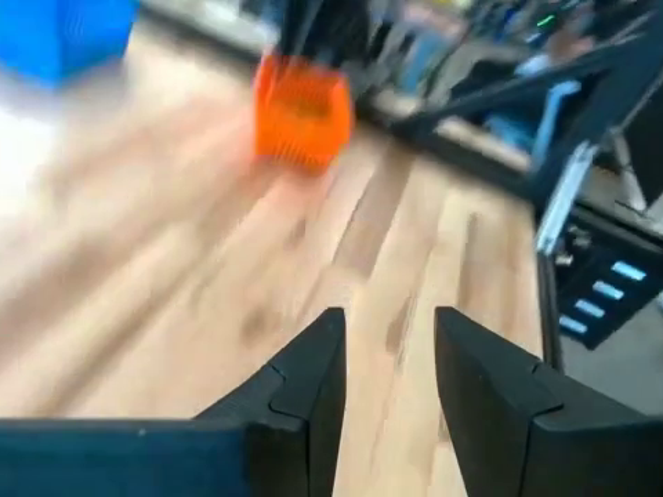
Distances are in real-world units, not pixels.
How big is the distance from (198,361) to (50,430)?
11.57 inches

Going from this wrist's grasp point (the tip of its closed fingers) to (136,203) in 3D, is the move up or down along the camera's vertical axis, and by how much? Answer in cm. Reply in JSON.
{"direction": "up", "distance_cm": 6.0}

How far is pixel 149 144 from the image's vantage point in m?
0.475

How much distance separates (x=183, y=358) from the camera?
0.311 metres

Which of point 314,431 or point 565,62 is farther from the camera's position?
point 565,62

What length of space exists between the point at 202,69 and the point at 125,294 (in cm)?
42.0

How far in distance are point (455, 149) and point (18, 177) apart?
0.532 meters

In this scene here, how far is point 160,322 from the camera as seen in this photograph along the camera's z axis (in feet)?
1.070

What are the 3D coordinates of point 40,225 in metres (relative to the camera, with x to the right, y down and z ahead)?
(-0.226, -0.018, 0.356)

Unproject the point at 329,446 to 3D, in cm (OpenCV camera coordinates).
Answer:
(0.0, 3.4, 7.6)

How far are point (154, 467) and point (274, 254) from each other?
37.9cm

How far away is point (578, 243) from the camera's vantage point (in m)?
0.640

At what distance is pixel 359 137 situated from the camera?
0.640 m

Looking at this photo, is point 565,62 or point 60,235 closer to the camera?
point 60,235

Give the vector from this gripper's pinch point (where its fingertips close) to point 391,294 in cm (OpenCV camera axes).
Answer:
(4.2, 2.4, 31.2)

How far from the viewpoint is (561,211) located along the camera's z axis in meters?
0.567

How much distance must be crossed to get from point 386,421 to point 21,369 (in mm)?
236

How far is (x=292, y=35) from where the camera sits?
0.460 m

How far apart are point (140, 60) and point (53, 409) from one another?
488mm

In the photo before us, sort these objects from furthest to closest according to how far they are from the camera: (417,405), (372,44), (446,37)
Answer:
(446,37)
(372,44)
(417,405)

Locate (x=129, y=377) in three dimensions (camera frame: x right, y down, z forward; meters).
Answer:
(-0.129, 0.083, 0.290)

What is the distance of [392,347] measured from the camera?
373 millimetres

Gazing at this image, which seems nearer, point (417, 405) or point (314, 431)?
point (314, 431)

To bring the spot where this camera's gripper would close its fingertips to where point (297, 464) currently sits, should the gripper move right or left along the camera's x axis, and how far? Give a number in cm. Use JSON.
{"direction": "left", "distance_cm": 1.9}

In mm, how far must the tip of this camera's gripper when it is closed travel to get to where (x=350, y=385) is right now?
239

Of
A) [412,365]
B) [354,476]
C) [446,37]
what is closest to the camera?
[354,476]

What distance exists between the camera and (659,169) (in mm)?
3077
